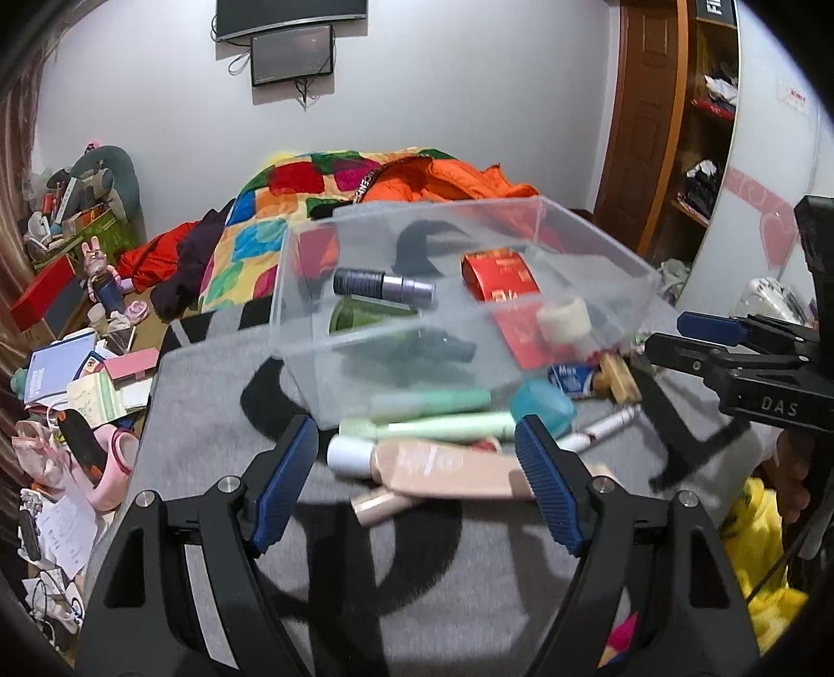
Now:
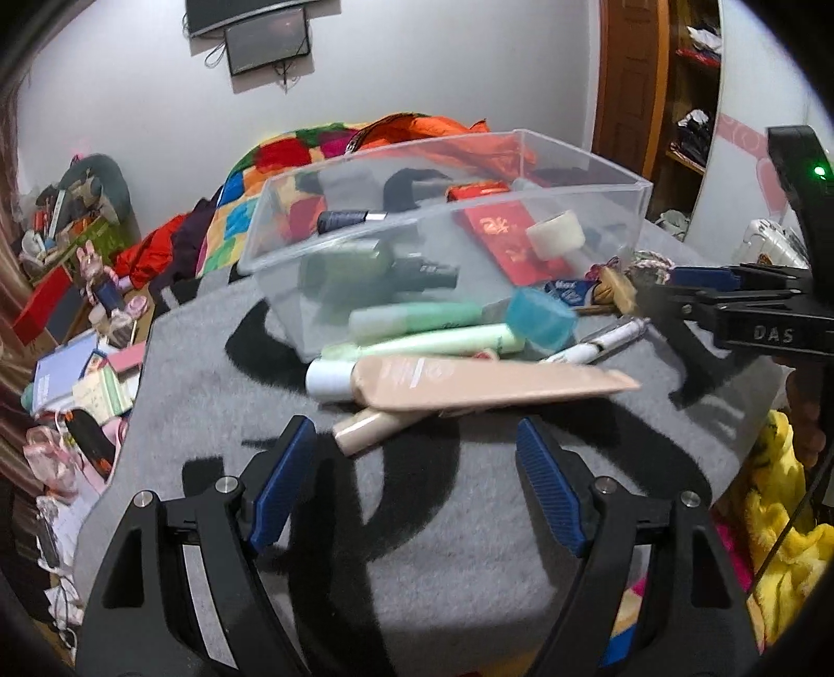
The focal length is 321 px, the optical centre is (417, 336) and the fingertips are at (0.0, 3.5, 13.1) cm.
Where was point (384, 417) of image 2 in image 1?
[398, 498]
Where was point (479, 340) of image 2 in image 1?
[485, 428]
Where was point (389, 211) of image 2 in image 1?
[403, 271]
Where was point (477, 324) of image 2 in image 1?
[485, 409]
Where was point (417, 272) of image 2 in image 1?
[431, 347]
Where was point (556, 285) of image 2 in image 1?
[558, 370]
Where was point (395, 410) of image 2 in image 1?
[409, 494]
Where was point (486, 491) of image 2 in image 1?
[482, 562]
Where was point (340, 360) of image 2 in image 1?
[359, 438]
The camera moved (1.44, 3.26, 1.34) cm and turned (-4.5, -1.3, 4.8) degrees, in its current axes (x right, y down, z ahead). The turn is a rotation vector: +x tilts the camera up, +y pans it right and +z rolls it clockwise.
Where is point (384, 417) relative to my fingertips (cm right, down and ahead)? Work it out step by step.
Same point in image 1: (398, 498)
Lens distortion: too large to triangulate
Depth ~ 13.3 cm
Right of the camera = (x - centre x) * depth / focal length = (384 - 417) * 13.3 / 321 = -1.4 cm
Down from the camera = (y - centre y) * depth / focal length = (417 - 336) * 13.3 / 321 = 3.4 cm
From the fingertips = (right, down, depth) - fingertips = (-1.4, 3.4, 13.3) - (0.0, 3.5, 13.1) = (-1.4, -0.1, 0.2) cm
Would the fingertips close on that exact spot? yes
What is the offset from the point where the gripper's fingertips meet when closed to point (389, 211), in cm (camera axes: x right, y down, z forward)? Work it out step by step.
Same point in image 1: (403, 271)
Lens distortion: too large to triangulate
Depth ~ 28.9 cm
Right of the camera ~ -2.7 cm
Down from the camera ~ -12.0 cm
From the fingertips = (right, down, depth) - fingertips = (-2.7, -12.0, 28.9) - (0.0, 3.5, 13.1) = (-2.7, -15.5, 15.8) cm
Would the fingertips close on that exact spot? no
